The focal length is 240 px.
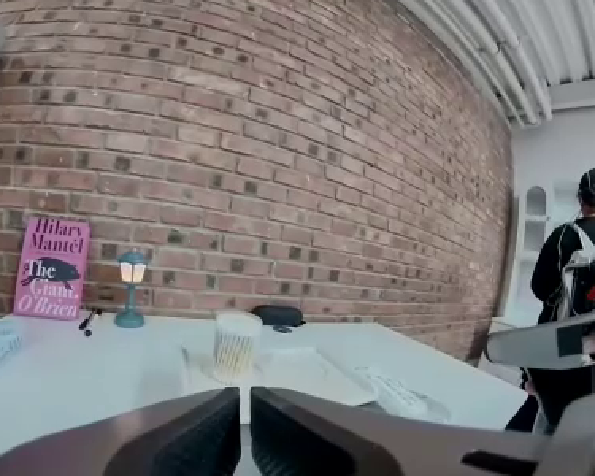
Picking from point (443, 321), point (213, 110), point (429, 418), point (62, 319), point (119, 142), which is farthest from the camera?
point (443, 321)

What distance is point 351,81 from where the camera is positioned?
910 millimetres

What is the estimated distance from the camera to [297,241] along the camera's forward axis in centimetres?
78.8

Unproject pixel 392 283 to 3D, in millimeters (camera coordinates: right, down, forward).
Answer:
(427, 191, 1054)

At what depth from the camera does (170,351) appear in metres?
0.395

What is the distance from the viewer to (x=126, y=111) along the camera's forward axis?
0.509 m

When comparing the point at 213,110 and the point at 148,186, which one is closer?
the point at 148,186

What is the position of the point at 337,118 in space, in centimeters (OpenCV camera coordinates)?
(15.5, -43.8, 86.8)

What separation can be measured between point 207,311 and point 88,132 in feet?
1.975

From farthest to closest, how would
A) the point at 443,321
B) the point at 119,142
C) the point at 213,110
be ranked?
the point at 443,321, the point at 213,110, the point at 119,142

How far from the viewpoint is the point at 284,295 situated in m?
0.769

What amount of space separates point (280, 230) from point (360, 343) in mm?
421

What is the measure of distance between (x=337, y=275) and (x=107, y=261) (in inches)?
29.43

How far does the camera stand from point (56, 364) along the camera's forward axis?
0.738 feet

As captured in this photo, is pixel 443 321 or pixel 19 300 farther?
pixel 443 321

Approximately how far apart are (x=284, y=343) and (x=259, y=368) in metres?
0.302

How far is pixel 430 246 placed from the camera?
47.68 inches

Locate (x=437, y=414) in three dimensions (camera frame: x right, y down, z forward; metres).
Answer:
(0.224, 0.251, 0.289)

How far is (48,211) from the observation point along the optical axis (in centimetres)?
40.7

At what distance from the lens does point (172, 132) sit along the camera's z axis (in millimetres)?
577

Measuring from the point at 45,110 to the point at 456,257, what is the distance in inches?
76.10

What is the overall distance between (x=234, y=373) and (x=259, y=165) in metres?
0.604

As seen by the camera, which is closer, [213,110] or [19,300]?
[19,300]
